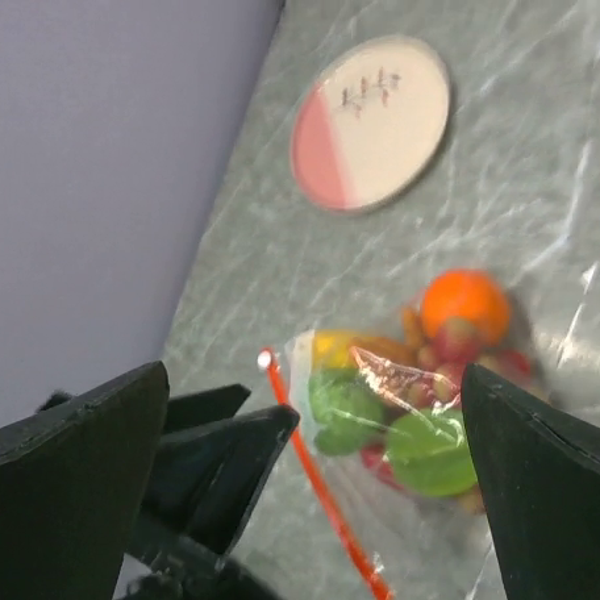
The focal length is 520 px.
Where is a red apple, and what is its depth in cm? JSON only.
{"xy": [455, 342], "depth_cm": 38.5}
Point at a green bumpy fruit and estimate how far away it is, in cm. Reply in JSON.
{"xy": [348, 411], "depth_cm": 40.2}
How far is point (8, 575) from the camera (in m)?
0.08
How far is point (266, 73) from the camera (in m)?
0.73
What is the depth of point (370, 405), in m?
0.40
